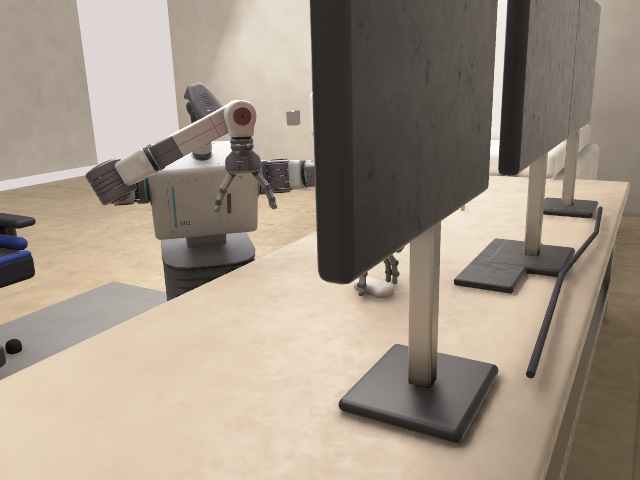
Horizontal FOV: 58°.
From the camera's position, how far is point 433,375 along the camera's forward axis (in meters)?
1.040

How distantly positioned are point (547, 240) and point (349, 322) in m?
0.966

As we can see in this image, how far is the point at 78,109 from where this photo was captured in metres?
9.350

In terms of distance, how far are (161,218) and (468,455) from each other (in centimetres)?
131.4

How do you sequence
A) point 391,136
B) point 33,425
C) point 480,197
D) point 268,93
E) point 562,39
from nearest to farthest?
point 391,136, point 33,425, point 562,39, point 480,197, point 268,93

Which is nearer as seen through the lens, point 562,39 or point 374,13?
point 374,13

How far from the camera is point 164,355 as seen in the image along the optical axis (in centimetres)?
124.0

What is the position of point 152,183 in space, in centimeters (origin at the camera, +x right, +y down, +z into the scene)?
(-52.1, -17.6, 180.4)

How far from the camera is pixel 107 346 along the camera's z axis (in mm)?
1291

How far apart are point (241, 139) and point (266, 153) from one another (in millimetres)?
5731

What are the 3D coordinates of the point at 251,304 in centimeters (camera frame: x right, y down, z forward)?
(-17.8, 16.8, 150.8)

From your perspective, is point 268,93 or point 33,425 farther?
point 268,93

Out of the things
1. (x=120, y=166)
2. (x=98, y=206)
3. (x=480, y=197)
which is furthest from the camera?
(x=98, y=206)

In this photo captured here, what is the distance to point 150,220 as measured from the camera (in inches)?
224.31

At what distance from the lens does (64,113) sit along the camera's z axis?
9.138 metres

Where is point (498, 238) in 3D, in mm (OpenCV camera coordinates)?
(629, -5, 2041)

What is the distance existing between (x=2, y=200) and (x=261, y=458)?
712.3 centimetres

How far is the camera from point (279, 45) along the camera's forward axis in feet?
21.865

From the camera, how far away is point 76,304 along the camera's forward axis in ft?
11.589

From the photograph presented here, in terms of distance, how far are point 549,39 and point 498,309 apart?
0.708 meters

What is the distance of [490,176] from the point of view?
326.5 centimetres

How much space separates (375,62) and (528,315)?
0.916 m

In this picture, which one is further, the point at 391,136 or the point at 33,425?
the point at 33,425
